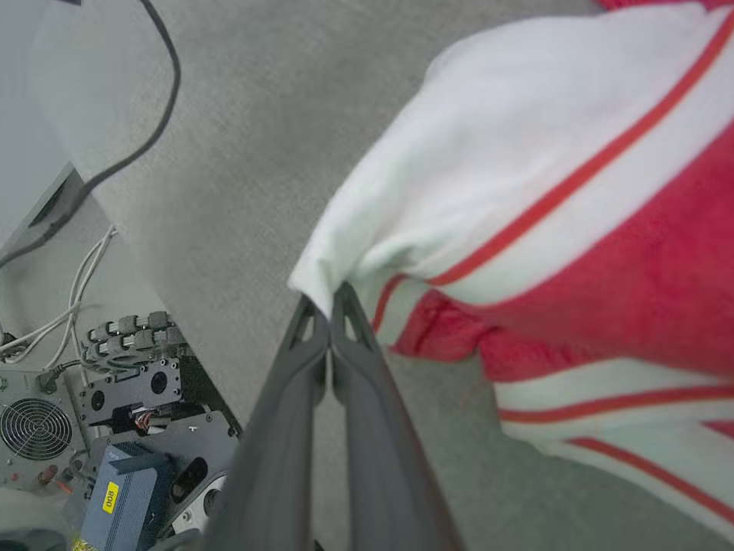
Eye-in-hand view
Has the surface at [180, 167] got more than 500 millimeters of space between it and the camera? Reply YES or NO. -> NO
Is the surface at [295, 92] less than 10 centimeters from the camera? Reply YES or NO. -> NO
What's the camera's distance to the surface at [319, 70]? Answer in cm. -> About 16.3 centimeters
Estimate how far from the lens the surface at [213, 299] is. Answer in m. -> About 0.176 meters
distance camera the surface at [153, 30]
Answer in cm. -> About 21.9 centimeters
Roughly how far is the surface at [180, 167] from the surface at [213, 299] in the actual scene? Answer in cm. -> About 7.7 centimeters
